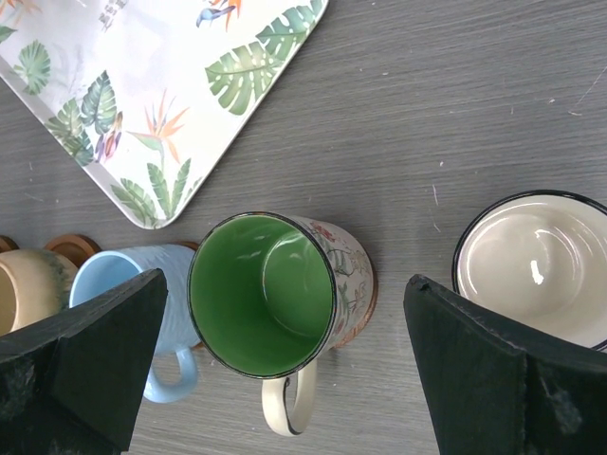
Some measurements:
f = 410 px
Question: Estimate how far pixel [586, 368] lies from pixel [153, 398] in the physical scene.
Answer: The distance of pixel [153, 398] from pixel [586, 368] is about 0.322m.

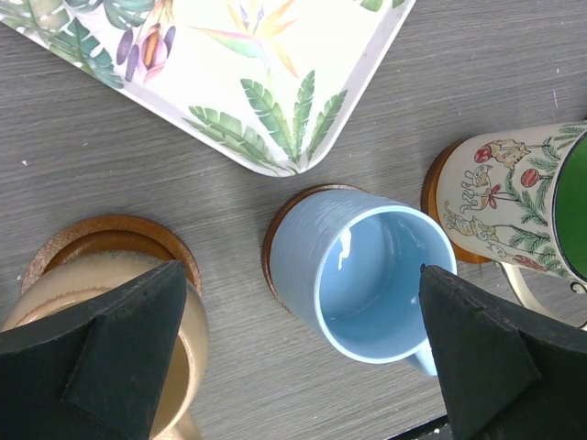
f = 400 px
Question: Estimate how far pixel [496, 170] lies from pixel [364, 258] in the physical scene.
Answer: The distance of pixel [364, 258] from pixel [496, 170] is about 0.112m.

